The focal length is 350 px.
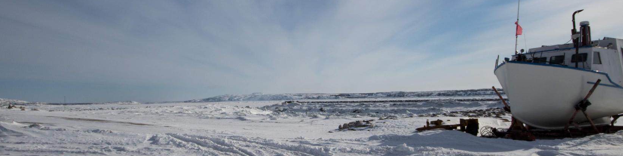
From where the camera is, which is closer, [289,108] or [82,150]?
[82,150]

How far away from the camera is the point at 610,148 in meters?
7.53

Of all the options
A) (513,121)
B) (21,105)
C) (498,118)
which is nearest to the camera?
(513,121)

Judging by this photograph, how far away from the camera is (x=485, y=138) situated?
9138 millimetres

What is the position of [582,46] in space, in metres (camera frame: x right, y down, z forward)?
(8.15, -0.94, 10.68)

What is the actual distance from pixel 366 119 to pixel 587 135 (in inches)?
436

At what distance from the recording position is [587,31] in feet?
38.7

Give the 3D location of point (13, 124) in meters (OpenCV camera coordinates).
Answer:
(-9.30, 1.46, 10.59)

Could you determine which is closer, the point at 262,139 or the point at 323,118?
the point at 262,139

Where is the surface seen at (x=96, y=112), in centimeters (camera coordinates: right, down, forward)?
(-1744, 278, 2767)

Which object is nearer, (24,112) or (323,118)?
(323,118)

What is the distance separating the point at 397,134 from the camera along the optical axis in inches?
391

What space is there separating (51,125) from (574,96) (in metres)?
16.1

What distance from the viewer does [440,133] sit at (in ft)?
32.0

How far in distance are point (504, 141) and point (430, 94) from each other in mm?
70285

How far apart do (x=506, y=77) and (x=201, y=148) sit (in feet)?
27.9

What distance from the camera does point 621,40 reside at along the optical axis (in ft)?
37.9

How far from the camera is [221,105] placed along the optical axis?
46.4 meters

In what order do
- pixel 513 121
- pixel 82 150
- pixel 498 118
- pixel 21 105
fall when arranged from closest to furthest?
pixel 82 150, pixel 513 121, pixel 498 118, pixel 21 105

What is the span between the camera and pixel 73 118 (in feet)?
58.9

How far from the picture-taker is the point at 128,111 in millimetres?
26249

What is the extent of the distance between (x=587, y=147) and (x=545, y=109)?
89.7 inches

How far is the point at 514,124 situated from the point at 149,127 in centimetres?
1280
